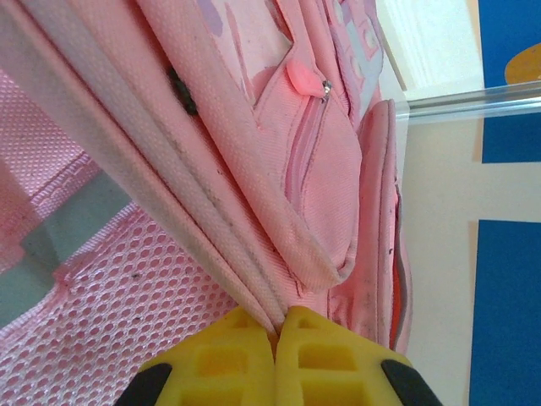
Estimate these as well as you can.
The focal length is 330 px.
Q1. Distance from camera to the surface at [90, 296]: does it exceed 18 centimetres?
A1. Nope.

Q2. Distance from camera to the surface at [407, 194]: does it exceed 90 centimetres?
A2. Nope.

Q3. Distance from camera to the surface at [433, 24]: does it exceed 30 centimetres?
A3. Yep.

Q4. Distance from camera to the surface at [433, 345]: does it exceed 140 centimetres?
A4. Nope.

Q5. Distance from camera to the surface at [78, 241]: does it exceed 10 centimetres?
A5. Nope.

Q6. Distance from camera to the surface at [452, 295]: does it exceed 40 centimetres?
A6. Yep.

